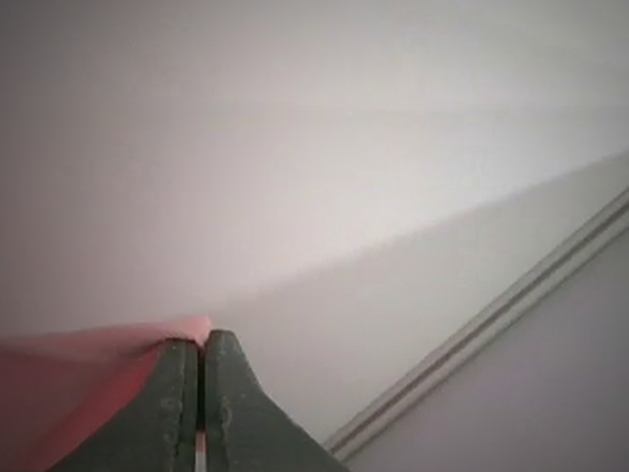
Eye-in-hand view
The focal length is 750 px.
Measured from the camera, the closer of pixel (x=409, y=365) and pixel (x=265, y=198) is pixel (x=265, y=198).
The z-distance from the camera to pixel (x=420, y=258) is 76.6 centimetres.
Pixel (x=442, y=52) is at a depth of 56.6 centimetres.
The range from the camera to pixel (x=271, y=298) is 67.4 centimetres.
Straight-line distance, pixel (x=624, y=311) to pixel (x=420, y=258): 27.1 centimetres.
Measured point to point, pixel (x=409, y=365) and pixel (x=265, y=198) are 44.2 centimetres apart.
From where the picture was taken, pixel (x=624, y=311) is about 88.2 centimetres away.
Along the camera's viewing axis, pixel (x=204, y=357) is 12.4 centimetres out.
